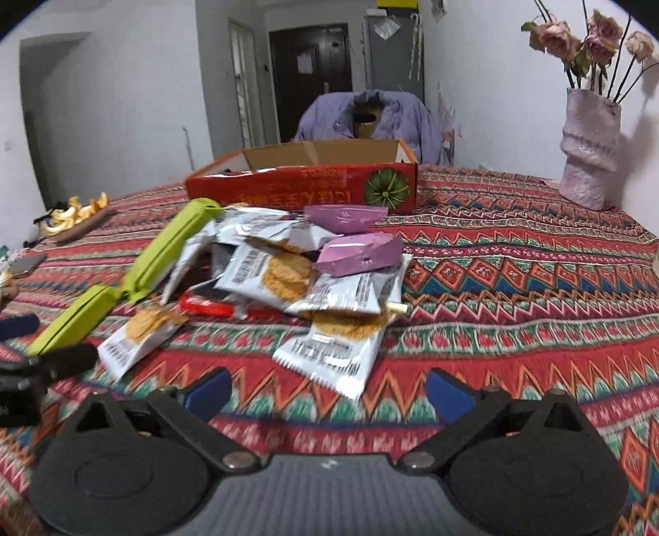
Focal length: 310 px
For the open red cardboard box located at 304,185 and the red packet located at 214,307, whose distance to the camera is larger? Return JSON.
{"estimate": "open red cardboard box"}

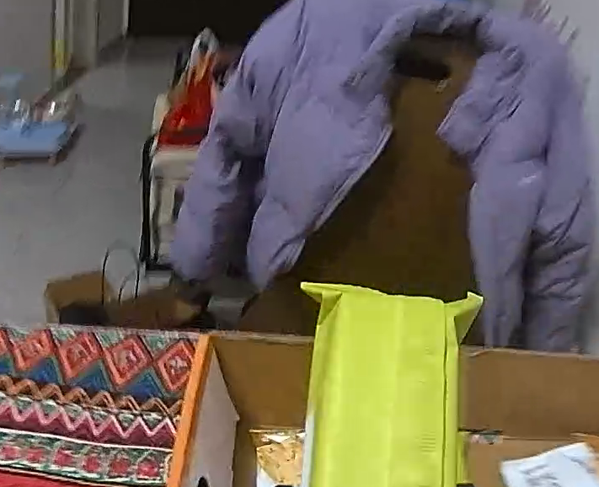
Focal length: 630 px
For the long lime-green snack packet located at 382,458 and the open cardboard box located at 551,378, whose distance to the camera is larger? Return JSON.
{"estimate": "open cardboard box"}

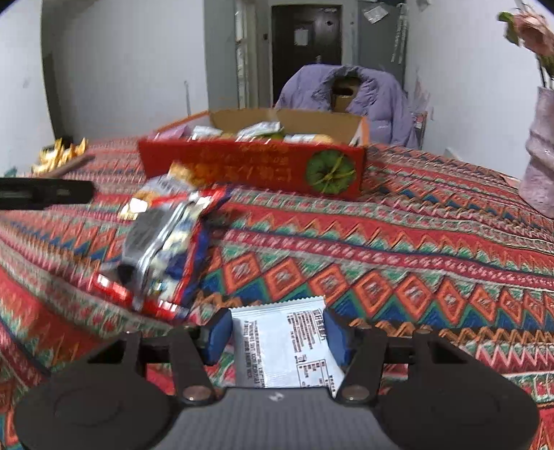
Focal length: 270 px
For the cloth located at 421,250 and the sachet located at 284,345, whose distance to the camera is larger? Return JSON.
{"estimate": "cloth"}

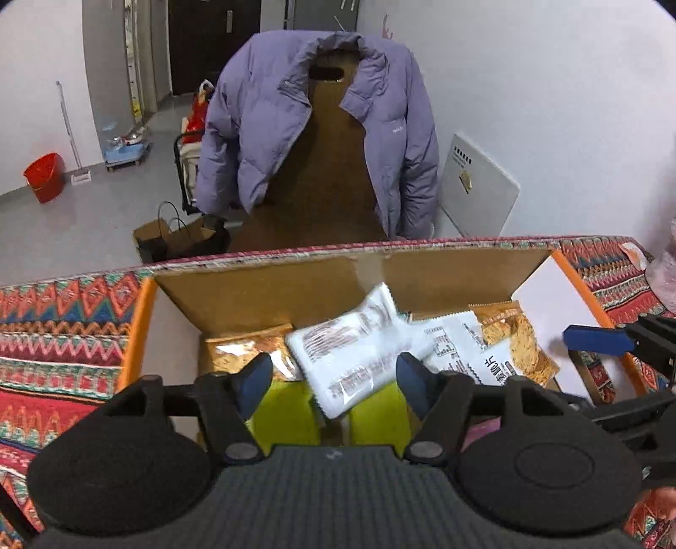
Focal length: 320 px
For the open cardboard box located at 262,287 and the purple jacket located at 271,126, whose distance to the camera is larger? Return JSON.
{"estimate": "purple jacket"}

